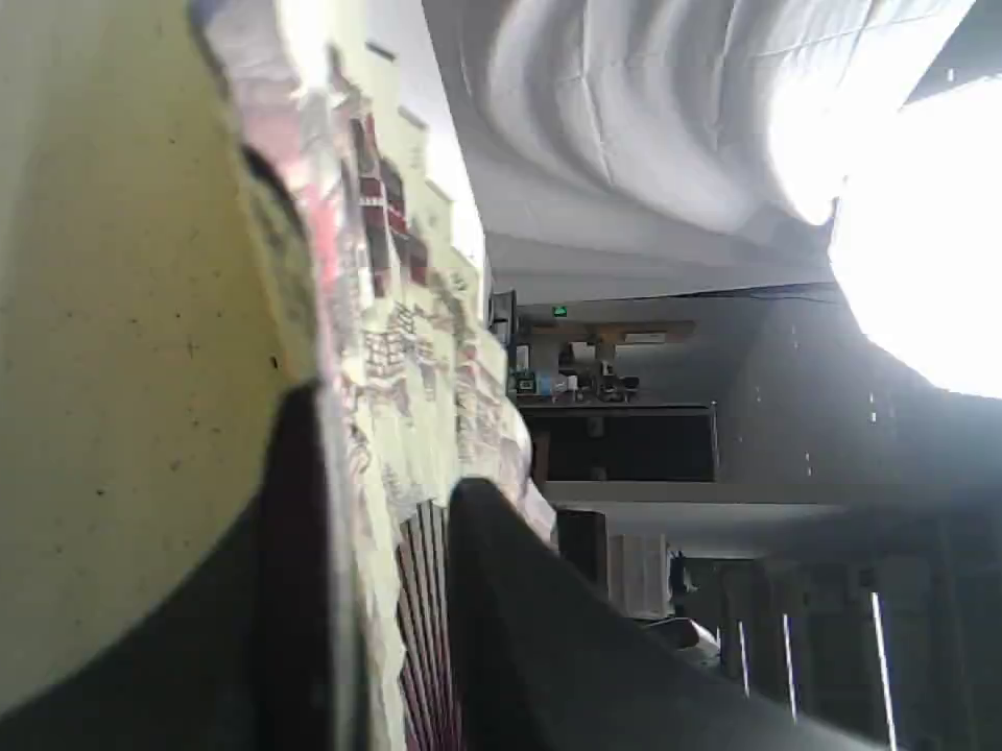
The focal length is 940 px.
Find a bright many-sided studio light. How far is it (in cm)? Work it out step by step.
Pixel: (941, 225)
Endpoints: (940, 94), (940, 386)
Span in pixels = 386 - 94 = 292 px
Real span ~ 78.3 cm
Depth = focal length * real span / span in pixels = 940 * 78.3 / 292 = 252.1 cm
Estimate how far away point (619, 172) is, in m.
2.44
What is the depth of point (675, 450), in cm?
618.8
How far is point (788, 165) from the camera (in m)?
2.43
